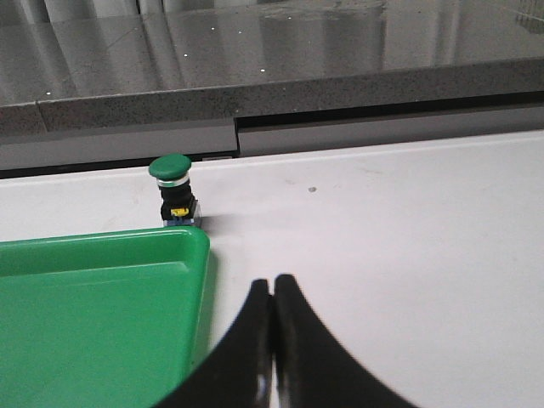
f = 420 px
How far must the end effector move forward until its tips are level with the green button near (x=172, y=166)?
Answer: It's 260 millimeters.
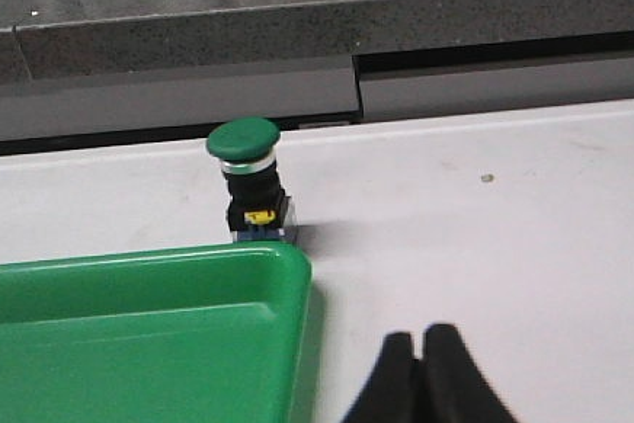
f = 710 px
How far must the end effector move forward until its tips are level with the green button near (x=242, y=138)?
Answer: It's 260 millimeters.
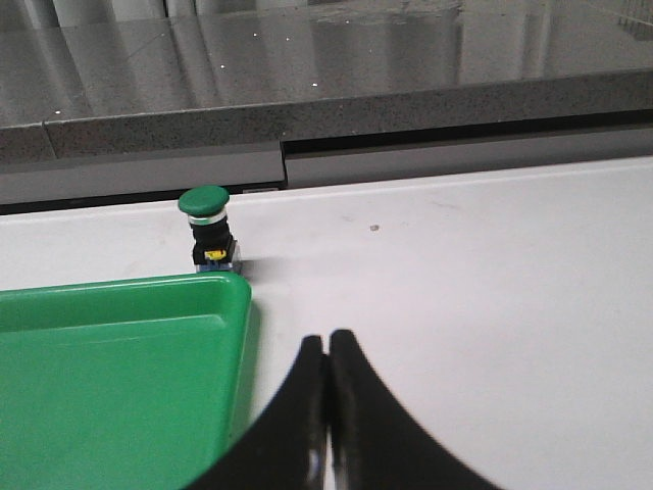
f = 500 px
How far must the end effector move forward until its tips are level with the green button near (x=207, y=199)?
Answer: It's 262 millimeters.
